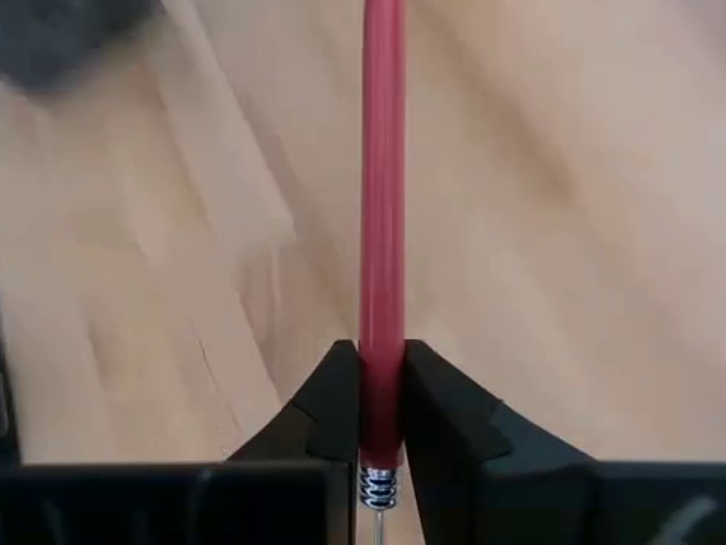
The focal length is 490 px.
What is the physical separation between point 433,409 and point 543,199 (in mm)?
206

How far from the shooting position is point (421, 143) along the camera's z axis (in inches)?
11.07

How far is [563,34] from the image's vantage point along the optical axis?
29.0 cm

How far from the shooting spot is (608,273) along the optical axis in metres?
0.240

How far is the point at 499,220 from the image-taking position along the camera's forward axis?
0.258m

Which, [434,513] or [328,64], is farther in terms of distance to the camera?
[328,64]

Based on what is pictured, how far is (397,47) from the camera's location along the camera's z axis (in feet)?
0.328

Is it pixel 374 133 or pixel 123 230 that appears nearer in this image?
pixel 374 133

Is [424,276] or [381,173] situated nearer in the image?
[381,173]

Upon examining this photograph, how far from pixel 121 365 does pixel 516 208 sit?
0.229m

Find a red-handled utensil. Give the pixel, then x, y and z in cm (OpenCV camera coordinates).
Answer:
(383, 182), at (0.4, -1.8, 9.8)

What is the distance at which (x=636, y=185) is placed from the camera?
0.253 m

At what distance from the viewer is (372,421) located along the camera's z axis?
94 millimetres

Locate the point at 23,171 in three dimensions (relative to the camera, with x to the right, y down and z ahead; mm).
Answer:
(-234, -69, 324)

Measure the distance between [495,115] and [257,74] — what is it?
154mm

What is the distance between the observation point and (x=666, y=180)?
25.1 centimetres

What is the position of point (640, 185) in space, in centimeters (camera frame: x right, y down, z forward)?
(13.9, -4.4, 25.2)

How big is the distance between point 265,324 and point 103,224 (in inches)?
5.14
